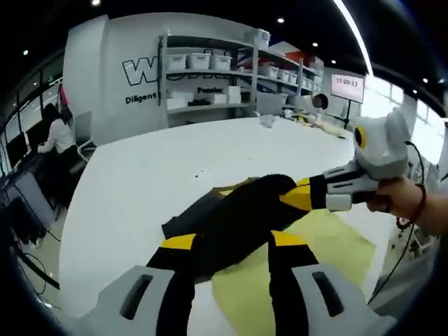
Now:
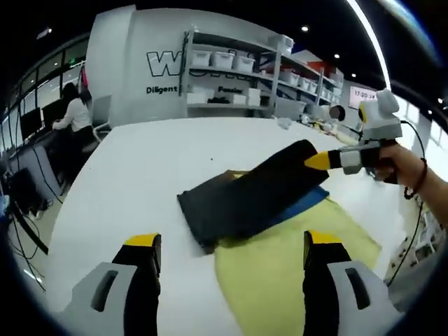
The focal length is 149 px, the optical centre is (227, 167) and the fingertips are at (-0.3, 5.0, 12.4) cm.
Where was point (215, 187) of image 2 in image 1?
[203, 209]
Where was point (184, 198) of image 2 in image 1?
[173, 226]
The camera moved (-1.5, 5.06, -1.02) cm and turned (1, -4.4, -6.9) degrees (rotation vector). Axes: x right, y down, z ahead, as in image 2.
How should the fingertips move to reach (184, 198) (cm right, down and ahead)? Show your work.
Same point in image 1: (173, 226)
Lens distortion: too large to triangulate
Depth by eye ~ 30.0 cm
Right of the camera ~ -9.1 cm
Down from the camera ~ 6.5 cm
Offset = (right, down, depth) - fingertips = (-9.1, 6.5, 30.0) - (-0.3, 5.0, 12.4) = (-8.8, 1.5, 17.6) cm
Between the fingers? no
